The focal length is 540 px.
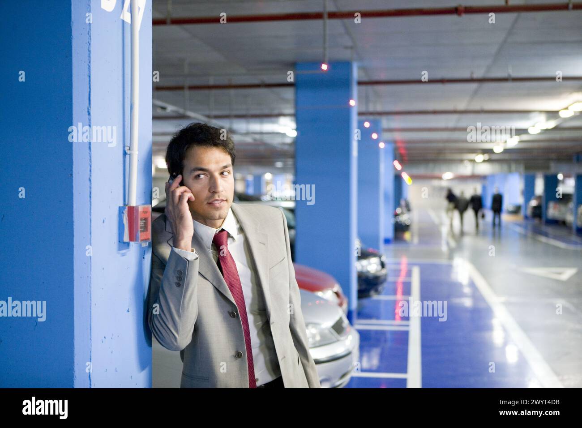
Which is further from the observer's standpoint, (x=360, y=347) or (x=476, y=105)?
(x=476, y=105)

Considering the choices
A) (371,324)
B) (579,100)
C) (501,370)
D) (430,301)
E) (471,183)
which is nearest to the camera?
(501,370)

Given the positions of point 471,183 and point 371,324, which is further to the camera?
point 471,183

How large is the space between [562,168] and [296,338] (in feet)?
95.5

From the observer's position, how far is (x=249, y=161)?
3238 centimetres

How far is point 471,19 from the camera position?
6207 millimetres

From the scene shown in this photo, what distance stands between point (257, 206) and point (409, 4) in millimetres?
4501

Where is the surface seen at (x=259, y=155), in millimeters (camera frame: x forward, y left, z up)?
(26609, 1565, 2919)

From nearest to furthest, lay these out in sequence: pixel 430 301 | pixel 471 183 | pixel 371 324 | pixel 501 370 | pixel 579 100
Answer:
pixel 501 370
pixel 371 324
pixel 430 301
pixel 579 100
pixel 471 183

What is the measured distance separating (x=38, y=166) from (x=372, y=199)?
12778 millimetres

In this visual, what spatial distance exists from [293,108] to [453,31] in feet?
23.8

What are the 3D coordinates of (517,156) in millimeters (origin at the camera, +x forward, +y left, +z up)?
(28516, -12026, 3033)

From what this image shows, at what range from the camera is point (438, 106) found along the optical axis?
13.3 m

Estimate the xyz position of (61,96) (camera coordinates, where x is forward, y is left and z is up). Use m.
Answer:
(1.56, 0.67, 0.34)

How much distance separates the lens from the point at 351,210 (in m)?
8.22

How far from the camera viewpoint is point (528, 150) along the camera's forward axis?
24094 mm

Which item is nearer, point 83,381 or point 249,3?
point 83,381

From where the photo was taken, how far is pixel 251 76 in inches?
389

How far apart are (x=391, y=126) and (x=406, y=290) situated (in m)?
8.42

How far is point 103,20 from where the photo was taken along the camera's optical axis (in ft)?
5.48

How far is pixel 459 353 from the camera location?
6234 mm

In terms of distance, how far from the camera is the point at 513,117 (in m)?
15.0

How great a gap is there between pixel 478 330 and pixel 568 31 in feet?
13.2
